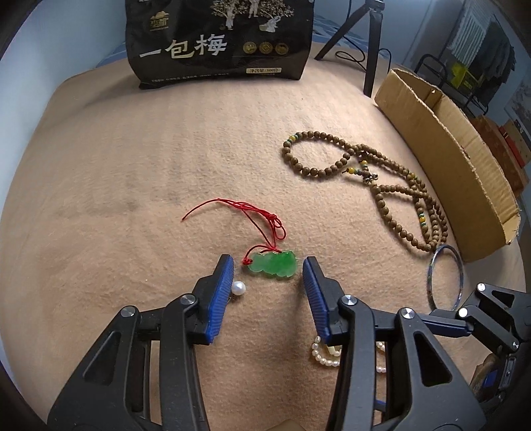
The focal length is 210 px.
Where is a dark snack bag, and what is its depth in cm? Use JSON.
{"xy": [199, 53], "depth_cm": 18.8}
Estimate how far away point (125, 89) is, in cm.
20.7
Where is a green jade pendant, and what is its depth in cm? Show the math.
Location: (275, 264)
Edges: (250, 263), (296, 263)
Span in the image = 296 − 250 = 46 px
True span ≈ 2.9 cm
Distance from the camera = focal length × true span ÷ span in the image = 210 × 2.9 ÷ 46 = 13.2 cm
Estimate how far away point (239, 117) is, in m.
0.187
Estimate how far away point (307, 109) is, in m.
0.207
